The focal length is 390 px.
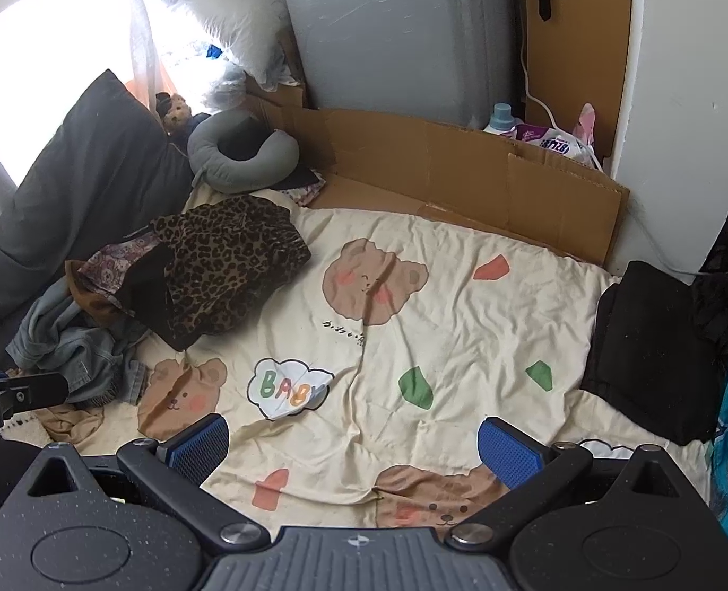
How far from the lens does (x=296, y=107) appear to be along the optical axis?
0.674 meters

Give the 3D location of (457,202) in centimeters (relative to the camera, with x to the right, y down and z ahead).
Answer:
(15.0, -15.2, 62.2)

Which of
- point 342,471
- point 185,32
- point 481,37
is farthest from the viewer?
point 185,32

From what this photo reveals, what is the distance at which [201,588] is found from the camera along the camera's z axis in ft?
0.139

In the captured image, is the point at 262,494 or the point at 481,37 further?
the point at 481,37

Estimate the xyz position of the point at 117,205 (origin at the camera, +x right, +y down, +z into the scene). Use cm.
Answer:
(-42.6, -16.5, 58.8)

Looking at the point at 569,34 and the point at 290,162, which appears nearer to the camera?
the point at 569,34

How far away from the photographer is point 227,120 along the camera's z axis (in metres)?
0.684

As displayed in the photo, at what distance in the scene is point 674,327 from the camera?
403mm

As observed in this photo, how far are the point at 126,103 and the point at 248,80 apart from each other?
234 mm

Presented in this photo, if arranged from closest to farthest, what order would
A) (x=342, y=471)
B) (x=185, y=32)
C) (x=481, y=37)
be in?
(x=342, y=471), (x=481, y=37), (x=185, y=32)

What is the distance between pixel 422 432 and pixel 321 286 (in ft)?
0.842

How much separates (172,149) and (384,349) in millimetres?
544

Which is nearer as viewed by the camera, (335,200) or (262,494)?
(262,494)

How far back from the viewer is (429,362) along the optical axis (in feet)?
1.528

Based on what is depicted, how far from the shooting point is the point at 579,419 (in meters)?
0.387

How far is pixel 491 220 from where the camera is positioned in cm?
60.1

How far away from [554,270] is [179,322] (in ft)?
1.703

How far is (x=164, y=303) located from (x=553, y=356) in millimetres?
521

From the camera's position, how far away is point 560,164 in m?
0.485

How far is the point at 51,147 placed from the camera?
500 millimetres

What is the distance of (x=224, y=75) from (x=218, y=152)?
159mm

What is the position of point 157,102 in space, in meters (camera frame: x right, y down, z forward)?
(-0.397, -0.386, 0.638)
